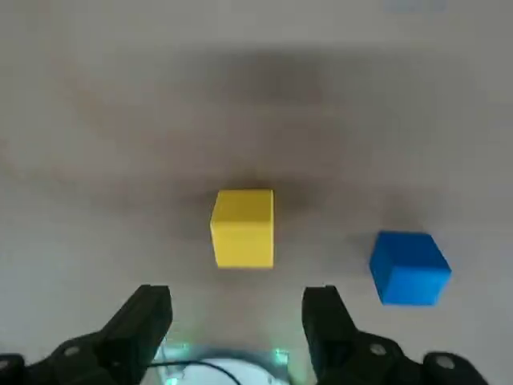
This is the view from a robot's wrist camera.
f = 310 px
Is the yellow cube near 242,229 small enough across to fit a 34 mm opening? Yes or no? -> No
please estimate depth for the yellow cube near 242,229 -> Approximately 9.5 in
